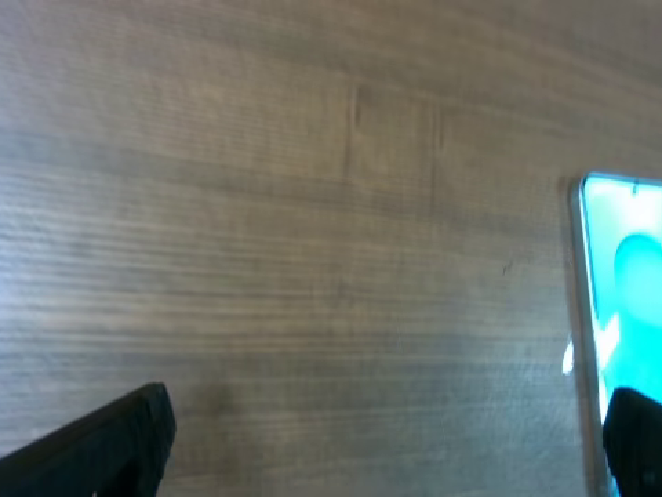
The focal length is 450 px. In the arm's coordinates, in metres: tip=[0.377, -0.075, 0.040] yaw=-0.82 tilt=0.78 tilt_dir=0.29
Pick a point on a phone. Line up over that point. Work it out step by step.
Phone: pixel (636, 278)
Spot straight below the gripper: (323, 389)
Gap right in the image ≈ 0.142 m
Gap up in the image ≈ 0.045 m
Image right, in the arm's axes = (cos(yaw), sin(yaw)) = (cos(-0.82), sin(-0.82)) = (0.682, -0.731)
Image up, in the arm's axes = (-sin(yaw), cos(yaw)) = (0.731, 0.682)
Move = gap right × image right + gap up × image up = 0.142 × (0.682, -0.731) + 0.045 × (0.731, 0.682) = (0.130, -0.073) m
Target = tip + move = (0.377, -0.075) + (0.130, -0.073) = (0.507, -0.148) m
Distance to move = √(0.130² + (-0.073)²) = 0.149 m
Lined up before the move (within 0.02 m)? 0.149 ≥ 0.02, so no
